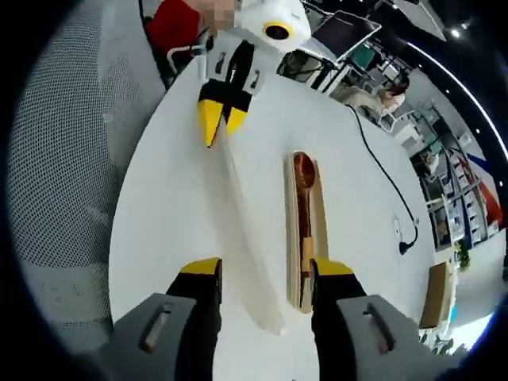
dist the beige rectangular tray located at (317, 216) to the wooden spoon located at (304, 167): 7.8 cm.
